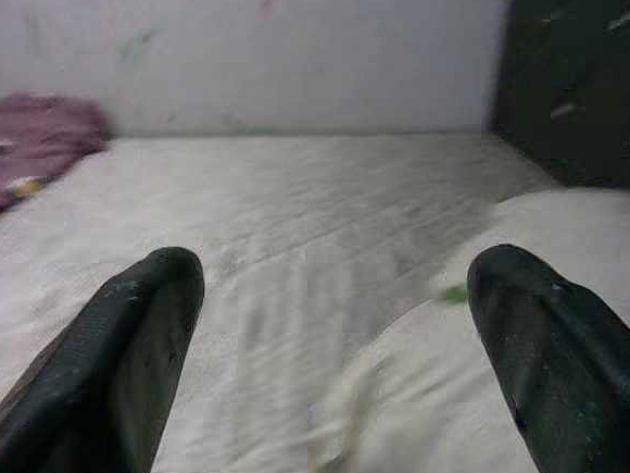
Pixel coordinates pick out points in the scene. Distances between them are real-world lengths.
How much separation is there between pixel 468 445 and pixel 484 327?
254mm

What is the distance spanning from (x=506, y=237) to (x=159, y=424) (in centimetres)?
47.4

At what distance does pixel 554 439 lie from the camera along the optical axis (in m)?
0.073

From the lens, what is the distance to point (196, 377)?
1.675ft

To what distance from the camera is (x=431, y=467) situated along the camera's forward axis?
319 millimetres

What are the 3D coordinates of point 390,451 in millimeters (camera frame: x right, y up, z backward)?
(58, -165, -340)

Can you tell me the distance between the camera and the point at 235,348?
55.3 centimetres

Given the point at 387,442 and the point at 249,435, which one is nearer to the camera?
the point at 387,442

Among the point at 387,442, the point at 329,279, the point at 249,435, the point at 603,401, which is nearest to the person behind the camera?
the point at 603,401

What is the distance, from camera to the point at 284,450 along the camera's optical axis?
424mm

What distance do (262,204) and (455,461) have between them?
2.317ft

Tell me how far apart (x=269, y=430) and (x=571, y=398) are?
423 millimetres

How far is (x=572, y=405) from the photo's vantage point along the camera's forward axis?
68mm

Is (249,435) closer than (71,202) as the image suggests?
Yes

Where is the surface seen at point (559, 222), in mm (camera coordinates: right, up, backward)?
(268, 15, -491)

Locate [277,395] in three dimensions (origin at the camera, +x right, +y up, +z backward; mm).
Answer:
(-42, -174, -486)

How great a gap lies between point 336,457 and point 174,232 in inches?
23.44

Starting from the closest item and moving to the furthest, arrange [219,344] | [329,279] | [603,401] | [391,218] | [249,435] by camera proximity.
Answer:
[603,401], [249,435], [219,344], [329,279], [391,218]

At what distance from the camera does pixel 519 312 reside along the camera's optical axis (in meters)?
0.082

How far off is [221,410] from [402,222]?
51.9cm

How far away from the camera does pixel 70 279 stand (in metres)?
0.706

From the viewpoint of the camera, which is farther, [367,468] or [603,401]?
[367,468]

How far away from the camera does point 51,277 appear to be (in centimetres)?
71.4
